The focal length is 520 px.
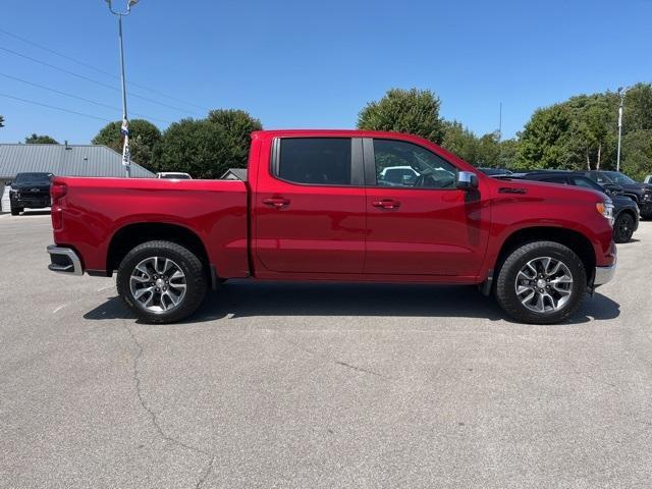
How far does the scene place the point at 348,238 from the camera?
5.21m

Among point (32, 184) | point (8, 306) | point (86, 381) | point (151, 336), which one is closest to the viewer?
point (86, 381)

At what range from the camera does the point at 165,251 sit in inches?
208

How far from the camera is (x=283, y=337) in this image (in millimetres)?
4953

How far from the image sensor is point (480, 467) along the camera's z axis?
281 cm

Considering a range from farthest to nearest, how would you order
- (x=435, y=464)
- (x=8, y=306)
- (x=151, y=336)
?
1. (x=8, y=306)
2. (x=151, y=336)
3. (x=435, y=464)

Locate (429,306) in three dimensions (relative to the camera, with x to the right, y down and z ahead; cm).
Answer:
(121, 72, 613)

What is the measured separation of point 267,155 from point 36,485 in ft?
11.6

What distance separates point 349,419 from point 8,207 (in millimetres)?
29965

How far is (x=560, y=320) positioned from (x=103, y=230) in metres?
4.73

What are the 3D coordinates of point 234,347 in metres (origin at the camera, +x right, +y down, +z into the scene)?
(-0.81, 0.92, 4.66)

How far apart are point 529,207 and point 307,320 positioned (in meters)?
2.53

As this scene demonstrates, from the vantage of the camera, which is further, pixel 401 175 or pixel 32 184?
pixel 32 184

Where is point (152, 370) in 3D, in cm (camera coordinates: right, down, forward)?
(-137, 100, 414)

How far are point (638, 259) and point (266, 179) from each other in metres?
7.92

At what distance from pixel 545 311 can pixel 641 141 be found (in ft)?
242

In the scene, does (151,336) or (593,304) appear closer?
(151,336)

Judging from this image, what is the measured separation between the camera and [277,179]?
17.2 feet

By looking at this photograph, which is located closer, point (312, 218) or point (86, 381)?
point (86, 381)

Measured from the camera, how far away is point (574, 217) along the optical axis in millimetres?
5223

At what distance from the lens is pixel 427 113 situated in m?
50.0

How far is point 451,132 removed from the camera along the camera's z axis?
7969 centimetres

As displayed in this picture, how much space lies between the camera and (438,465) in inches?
111
